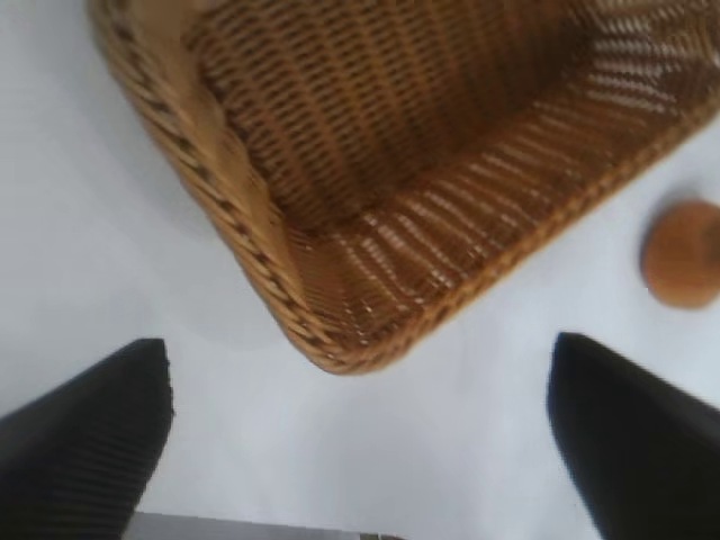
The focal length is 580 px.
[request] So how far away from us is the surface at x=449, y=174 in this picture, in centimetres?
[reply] 33.4 cm
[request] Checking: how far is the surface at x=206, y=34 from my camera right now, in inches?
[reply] 10.4 in
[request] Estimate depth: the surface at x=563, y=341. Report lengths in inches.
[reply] 4.6 in
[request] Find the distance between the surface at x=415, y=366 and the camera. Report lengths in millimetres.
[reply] 396 mm
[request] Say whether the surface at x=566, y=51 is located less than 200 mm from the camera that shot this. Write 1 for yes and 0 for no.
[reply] 0
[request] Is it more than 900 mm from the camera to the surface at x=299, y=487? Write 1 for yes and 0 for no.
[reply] 0
